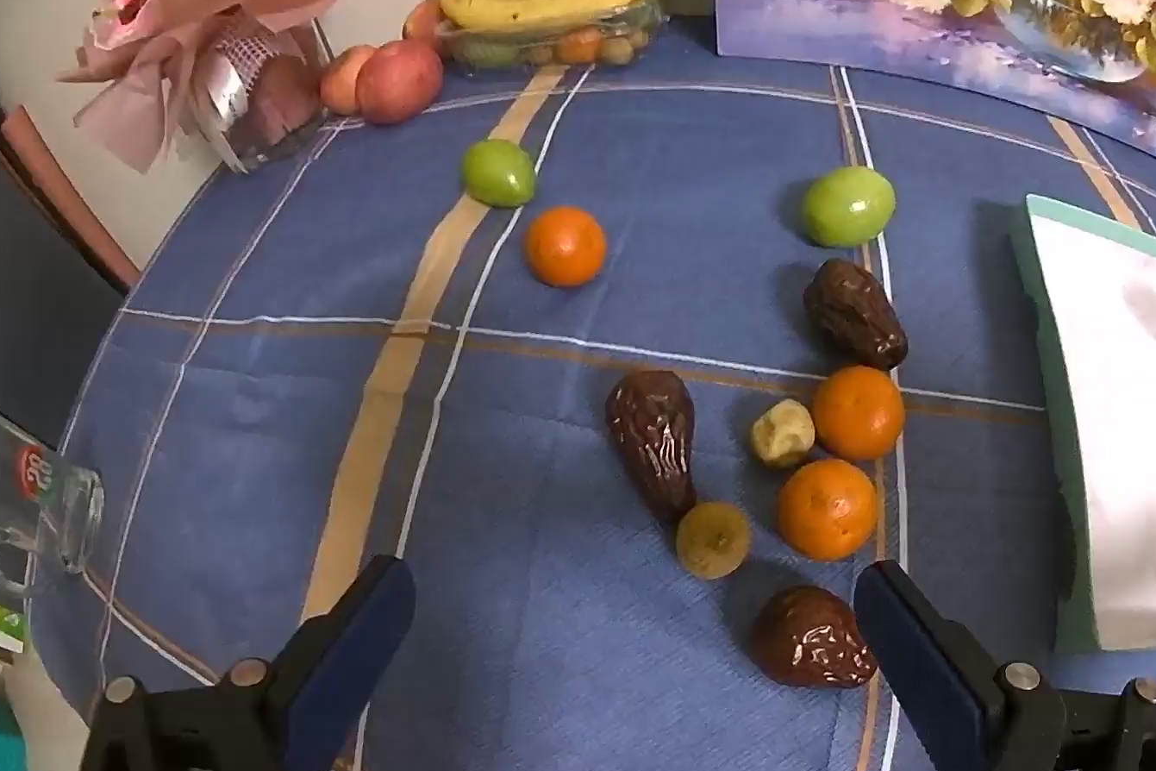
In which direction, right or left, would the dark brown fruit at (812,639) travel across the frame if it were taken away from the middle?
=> Right.
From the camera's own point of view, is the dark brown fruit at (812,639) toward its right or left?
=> Right.
